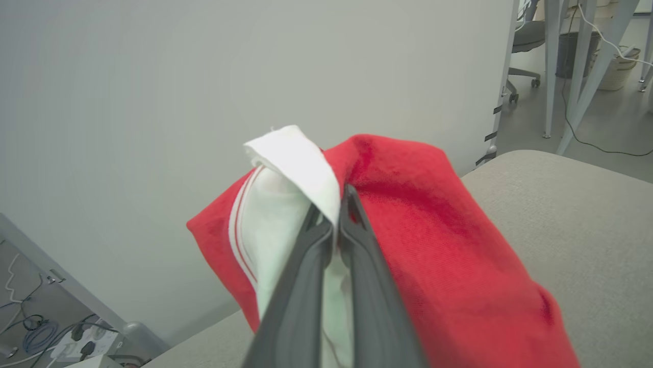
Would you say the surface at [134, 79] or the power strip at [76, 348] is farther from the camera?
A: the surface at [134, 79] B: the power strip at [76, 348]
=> B
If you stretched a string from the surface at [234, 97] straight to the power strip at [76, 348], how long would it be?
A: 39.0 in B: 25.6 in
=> A
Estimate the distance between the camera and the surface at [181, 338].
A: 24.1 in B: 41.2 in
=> A
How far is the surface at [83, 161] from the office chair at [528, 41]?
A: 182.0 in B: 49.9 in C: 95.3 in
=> C
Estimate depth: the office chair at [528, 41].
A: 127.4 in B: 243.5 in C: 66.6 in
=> C
